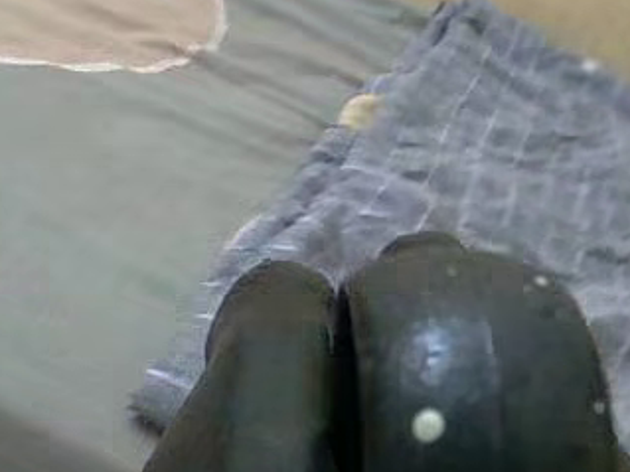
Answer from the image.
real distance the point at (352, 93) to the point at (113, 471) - 47.5 centimetres.
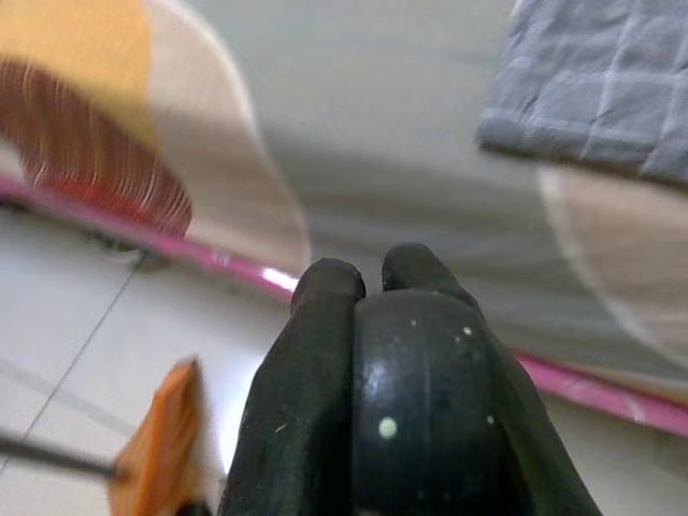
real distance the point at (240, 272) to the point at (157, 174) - 13.9 centimetres.
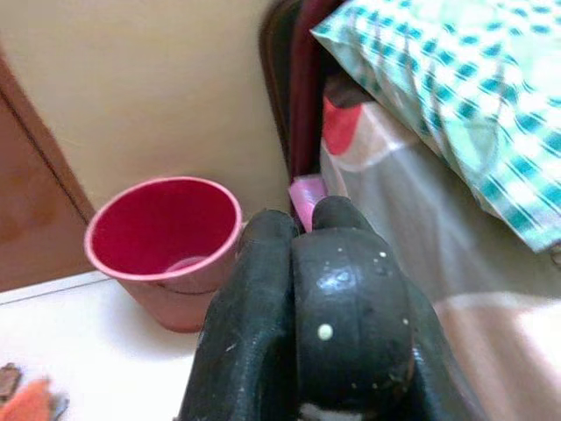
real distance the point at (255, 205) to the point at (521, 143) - 71.3 centimetres.
